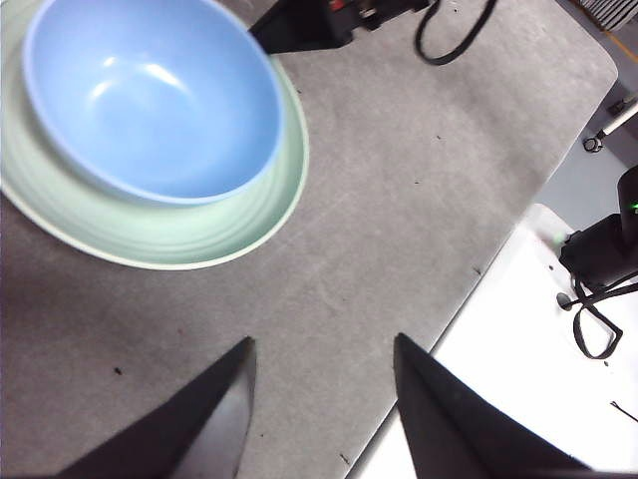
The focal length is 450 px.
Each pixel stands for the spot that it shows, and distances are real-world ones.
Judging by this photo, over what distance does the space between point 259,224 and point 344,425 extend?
15.7cm

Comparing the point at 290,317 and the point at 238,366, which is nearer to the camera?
the point at 238,366

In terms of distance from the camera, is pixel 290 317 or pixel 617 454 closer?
pixel 290 317

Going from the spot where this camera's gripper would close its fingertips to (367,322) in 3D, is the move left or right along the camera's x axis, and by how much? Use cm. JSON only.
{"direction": "right", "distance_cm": 3.2}

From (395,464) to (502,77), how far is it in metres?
0.52

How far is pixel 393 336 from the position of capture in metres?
0.37

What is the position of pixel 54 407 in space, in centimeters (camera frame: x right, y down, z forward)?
(-15.4, 9.5, 25.6)

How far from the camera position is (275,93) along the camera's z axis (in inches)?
13.56

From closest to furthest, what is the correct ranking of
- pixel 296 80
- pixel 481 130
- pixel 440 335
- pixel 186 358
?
1. pixel 186 358
2. pixel 440 335
3. pixel 296 80
4. pixel 481 130

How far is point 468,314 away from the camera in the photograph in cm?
40.6

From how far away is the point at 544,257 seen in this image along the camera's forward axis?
48.2cm

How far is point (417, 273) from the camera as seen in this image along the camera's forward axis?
405mm

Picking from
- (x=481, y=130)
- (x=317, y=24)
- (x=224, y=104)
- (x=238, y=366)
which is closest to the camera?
(x=238, y=366)

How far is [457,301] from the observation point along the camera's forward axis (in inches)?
16.09

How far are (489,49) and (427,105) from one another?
197mm

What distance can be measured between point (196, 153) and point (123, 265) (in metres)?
0.10

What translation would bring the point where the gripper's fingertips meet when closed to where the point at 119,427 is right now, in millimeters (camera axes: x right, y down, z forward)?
(-122, 80, 142)

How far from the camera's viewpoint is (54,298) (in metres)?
0.28

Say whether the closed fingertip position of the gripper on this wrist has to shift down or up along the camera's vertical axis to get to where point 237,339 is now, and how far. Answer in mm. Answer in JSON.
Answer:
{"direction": "down", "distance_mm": 40}

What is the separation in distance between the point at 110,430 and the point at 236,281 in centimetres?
12.2

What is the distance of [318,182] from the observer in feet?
1.33

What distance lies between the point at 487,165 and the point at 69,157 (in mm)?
419

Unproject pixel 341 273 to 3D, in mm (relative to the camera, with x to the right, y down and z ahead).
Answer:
(12, 28, 374)

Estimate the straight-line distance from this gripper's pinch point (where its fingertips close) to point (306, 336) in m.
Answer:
0.22

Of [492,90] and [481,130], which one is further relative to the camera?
[492,90]

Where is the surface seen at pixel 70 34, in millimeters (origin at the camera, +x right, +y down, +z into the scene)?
(-159, -128, 281)

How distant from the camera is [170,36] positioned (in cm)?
33.0
